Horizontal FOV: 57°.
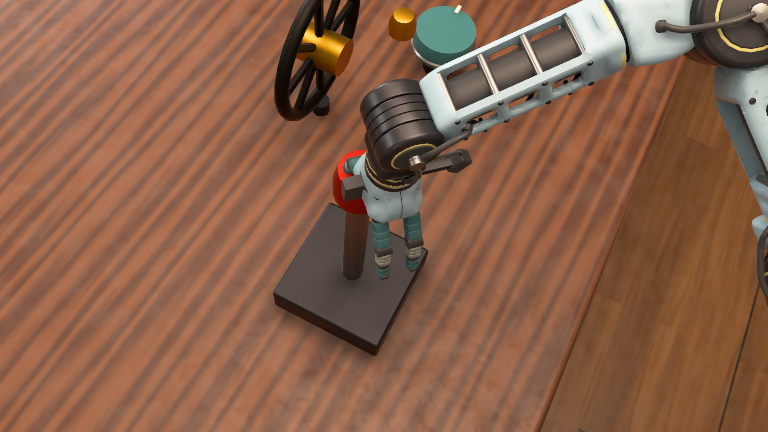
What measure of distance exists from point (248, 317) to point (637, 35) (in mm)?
834

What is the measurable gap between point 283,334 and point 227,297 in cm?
12.0

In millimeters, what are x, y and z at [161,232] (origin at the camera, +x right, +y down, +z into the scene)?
(-403, 30, 1275)

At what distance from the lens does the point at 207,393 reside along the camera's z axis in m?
1.155

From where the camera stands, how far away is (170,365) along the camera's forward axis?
3.841 ft

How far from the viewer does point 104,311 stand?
3.949 feet

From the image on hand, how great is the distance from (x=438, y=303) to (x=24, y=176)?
31.45 inches

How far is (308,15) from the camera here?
3.641ft

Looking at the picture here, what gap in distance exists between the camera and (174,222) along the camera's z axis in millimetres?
1286

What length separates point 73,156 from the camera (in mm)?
1332

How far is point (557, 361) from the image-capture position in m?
1.218

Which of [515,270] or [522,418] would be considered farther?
[515,270]

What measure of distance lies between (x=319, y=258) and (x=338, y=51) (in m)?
0.356

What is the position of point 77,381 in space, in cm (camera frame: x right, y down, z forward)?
(-50.0, 27.0, 114.9)

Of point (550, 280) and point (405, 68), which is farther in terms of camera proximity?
point (405, 68)

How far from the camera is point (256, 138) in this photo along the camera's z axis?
1.377m

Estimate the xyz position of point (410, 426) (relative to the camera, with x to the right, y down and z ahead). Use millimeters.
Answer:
(43, 344, 1153)

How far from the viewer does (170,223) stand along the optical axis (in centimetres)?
128.4

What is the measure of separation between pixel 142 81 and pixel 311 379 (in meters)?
0.698

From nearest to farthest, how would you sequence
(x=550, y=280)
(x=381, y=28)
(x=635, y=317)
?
(x=550, y=280)
(x=381, y=28)
(x=635, y=317)

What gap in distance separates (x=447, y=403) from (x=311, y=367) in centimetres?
23.5

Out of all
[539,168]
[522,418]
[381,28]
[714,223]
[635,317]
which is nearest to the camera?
[522,418]

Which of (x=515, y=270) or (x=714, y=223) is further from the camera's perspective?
(x=714, y=223)
